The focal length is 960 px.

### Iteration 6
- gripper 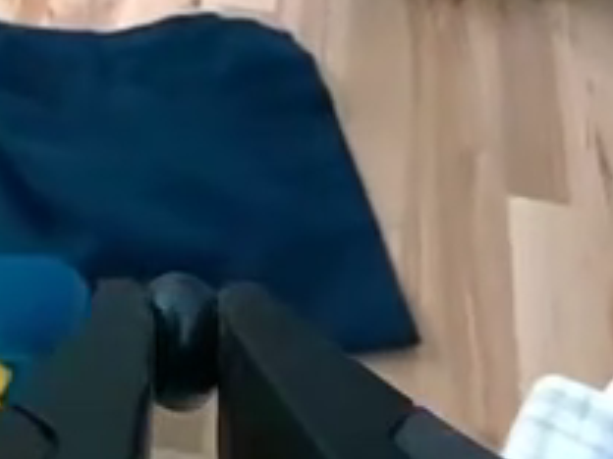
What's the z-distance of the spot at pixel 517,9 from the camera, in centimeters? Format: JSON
{"value_cm": 62.4}
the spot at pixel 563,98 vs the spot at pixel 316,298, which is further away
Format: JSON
{"value": "spot at pixel 563,98"}
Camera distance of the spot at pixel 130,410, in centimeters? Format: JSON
{"value_cm": 7.3}
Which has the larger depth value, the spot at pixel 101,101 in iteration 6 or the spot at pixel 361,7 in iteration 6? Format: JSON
{"value": "spot at pixel 361,7 in iteration 6"}
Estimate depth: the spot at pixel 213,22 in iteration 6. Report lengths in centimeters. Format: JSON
{"value_cm": 55.4}

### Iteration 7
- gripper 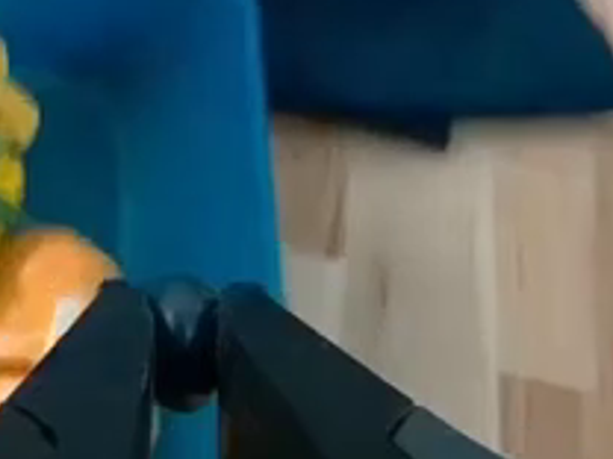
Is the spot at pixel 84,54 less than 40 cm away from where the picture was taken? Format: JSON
{"value": true}

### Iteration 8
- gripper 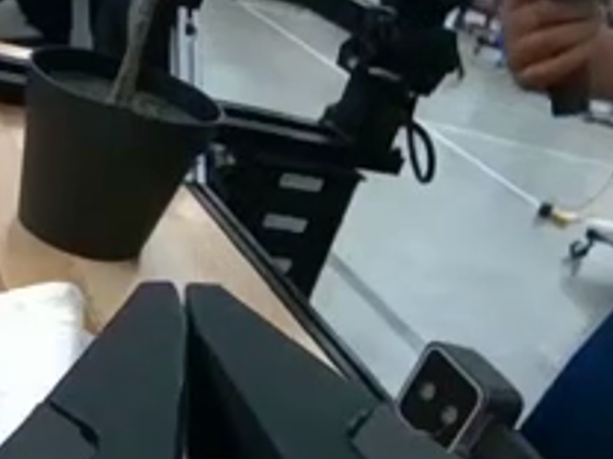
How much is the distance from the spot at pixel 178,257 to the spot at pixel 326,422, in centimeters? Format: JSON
{"value_cm": 54.2}
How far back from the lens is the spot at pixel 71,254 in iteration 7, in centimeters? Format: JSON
{"value_cm": 19.1}
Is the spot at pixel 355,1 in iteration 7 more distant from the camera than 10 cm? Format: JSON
{"value": true}
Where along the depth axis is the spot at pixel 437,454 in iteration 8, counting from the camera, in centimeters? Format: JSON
{"value_cm": 7.1}
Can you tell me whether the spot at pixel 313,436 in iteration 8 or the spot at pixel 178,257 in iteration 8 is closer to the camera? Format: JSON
{"value": "spot at pixel 313,436 in iteration 8"}
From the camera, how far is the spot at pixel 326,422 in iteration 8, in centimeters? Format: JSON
{"value_cm": 7.5}
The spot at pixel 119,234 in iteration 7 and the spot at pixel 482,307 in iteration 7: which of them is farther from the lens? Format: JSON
{"value": "spot at pixel 482,307 in iteration 7"}
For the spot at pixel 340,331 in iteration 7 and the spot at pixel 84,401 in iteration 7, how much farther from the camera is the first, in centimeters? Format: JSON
{"value_cm": 17.3}
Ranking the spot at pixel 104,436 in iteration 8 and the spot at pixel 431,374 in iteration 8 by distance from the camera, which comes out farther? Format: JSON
{"value": "spot at pixel 431,374 in iteration 8"}
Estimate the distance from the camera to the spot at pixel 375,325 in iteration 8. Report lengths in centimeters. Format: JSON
{"value_cm": 293.9}
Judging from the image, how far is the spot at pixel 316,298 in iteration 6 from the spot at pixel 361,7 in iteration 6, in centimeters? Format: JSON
{"value_cm": 22.4}
